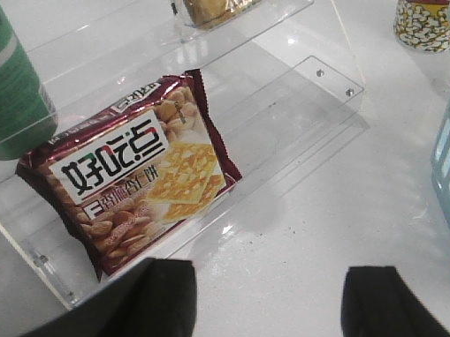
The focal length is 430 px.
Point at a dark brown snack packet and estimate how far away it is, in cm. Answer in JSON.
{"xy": [127, 174], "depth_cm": 32.0}
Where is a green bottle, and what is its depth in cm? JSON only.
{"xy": [23, 119], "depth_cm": 29.7}
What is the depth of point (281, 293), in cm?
36.6
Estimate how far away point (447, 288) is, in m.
0.371
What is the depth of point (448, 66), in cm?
53.4
